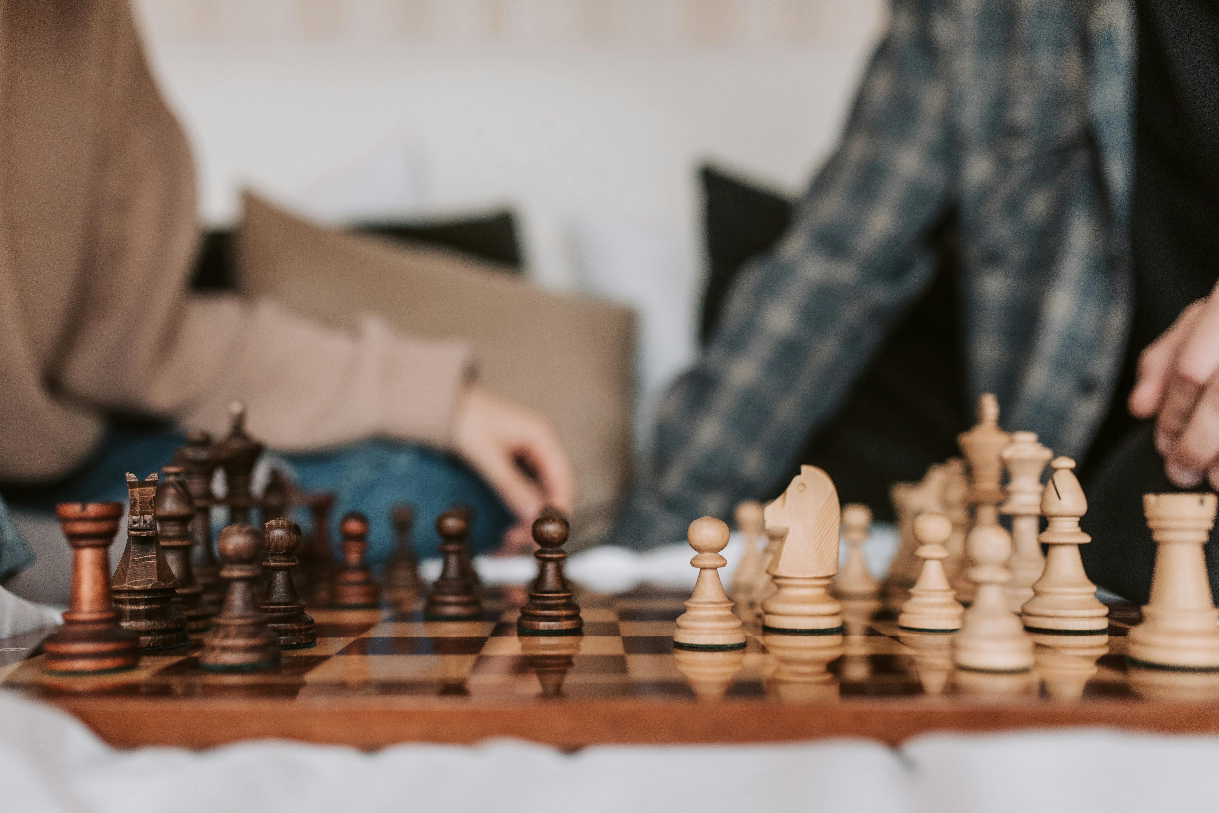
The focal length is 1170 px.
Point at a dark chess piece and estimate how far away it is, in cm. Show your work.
Pixel: (146, 575)
Opposite edges: (133, 474), (155, 648)
Apparent size = sqrt((155 - 133)^2 + (648 - 474)^2) = 175 px
Physical size: about 6.5 cm
Distance = focal length * physical size / apparent size = 1170 * 6.5 / 175 = 43.5 cm
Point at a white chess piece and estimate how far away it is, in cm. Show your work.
Pixel: (1064, 564)
Opposite edges: (1062, 457), (1066, 634)
Apparent size = sqrt((1066 - 1062)^2 + (634 - 457)^2) = 177 px
Physical size: about 6.9 cm
Distance = focal length * physical size / apparent size = 1170 * 6.9 / 177 = 45.6 cm
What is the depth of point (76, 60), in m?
0.66
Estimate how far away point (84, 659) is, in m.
0.39
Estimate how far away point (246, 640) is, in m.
0.40
